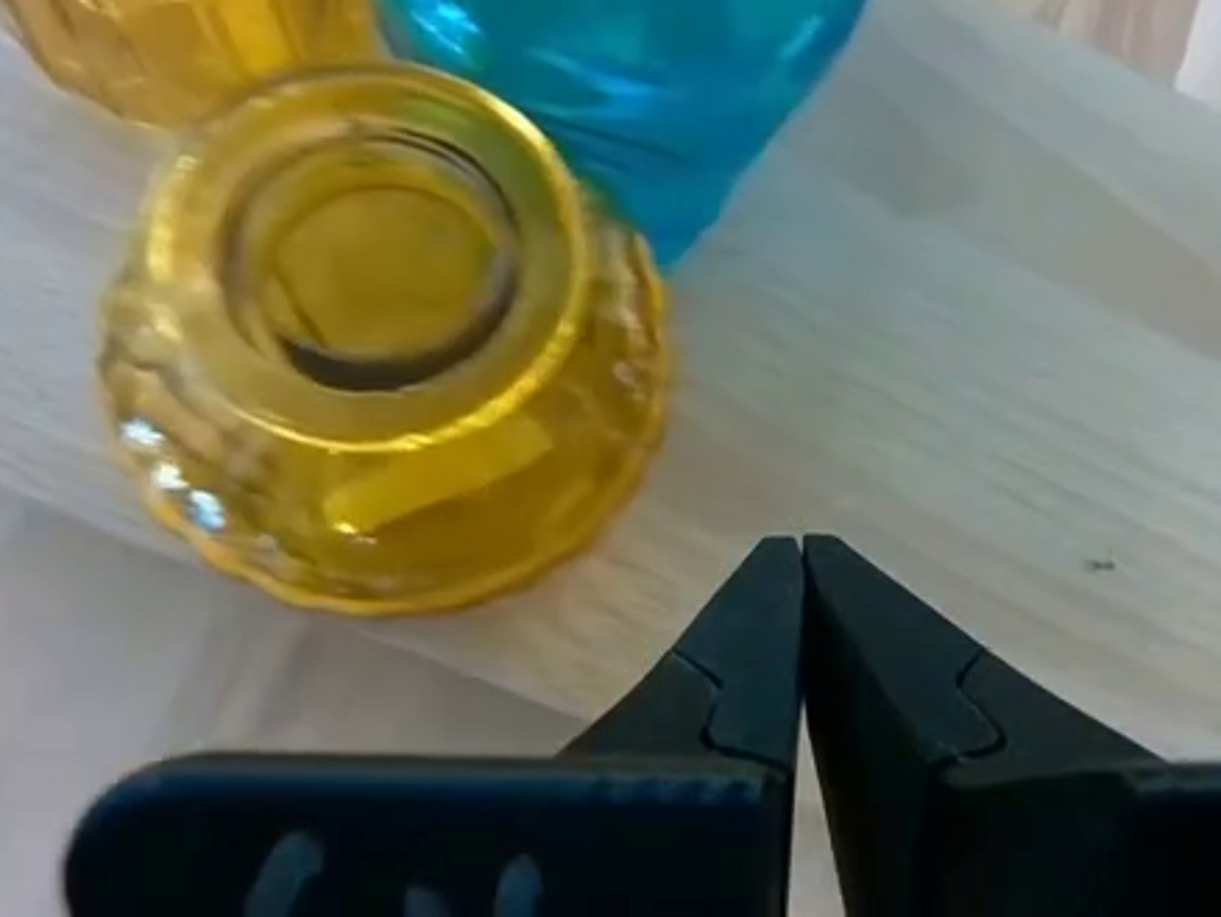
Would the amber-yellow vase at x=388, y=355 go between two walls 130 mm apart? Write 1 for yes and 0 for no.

1

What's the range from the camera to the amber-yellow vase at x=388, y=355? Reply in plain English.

Its depth is about 75 mm.

